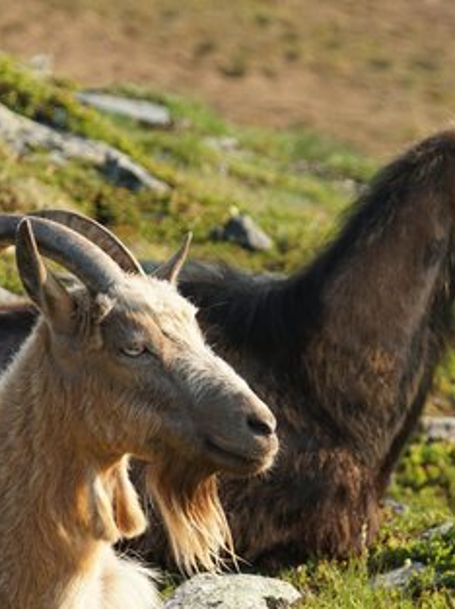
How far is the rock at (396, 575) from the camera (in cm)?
971.9
